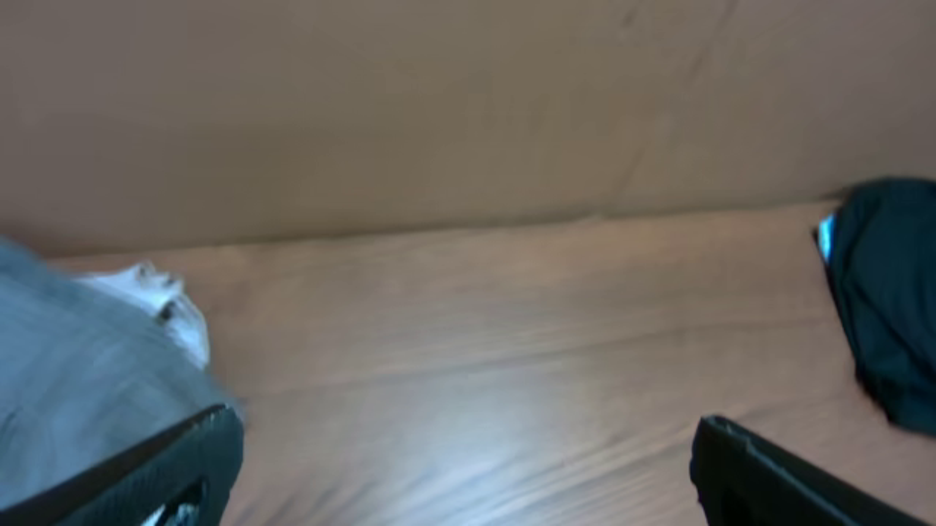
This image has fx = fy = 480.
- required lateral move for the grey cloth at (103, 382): Left
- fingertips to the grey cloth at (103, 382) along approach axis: 16.3 cm
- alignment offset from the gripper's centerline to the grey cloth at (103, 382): Left: 23.2 cm / down: 12.6 cm
